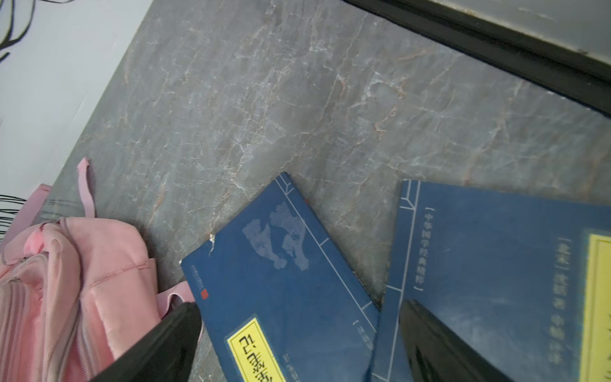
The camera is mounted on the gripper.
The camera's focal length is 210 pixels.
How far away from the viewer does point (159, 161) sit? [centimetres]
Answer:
Around 28.3 centimetres.
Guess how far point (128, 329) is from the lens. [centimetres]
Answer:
Around 18.7 centimetres.
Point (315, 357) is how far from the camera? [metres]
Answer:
Around 0.152 metres.
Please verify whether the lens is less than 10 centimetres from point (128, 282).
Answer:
No.
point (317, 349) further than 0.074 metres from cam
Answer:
Yes.
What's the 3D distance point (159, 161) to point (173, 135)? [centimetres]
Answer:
Around 3.9 centimetres.
